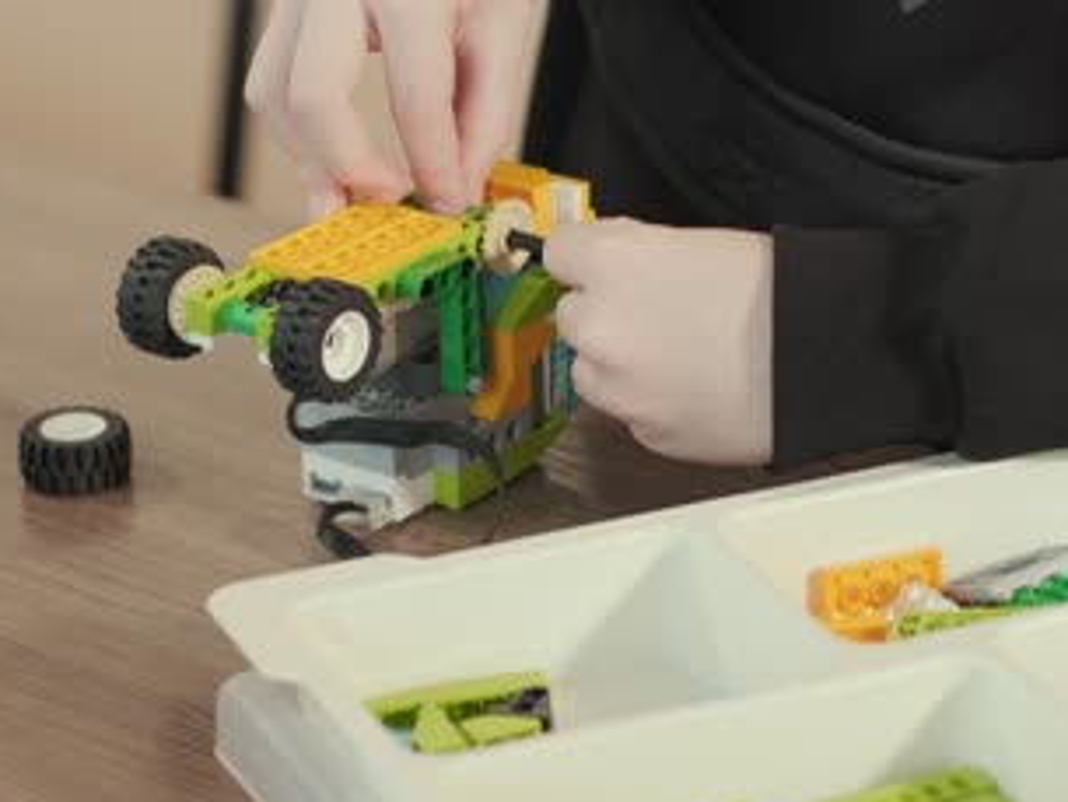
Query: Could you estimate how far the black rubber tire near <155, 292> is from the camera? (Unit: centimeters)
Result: Close to 105.8 centimeters.
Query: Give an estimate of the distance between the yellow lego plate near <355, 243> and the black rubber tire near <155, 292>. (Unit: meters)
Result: Estimated: 0.053 meters.
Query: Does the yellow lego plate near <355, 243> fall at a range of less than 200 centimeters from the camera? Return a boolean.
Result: True
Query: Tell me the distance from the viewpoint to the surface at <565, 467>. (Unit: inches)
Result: I'd say 44.7 inches.
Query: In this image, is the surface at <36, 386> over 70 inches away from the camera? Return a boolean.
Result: False
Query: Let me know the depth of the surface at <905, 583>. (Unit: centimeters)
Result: Depth: 101.8 centimeters.
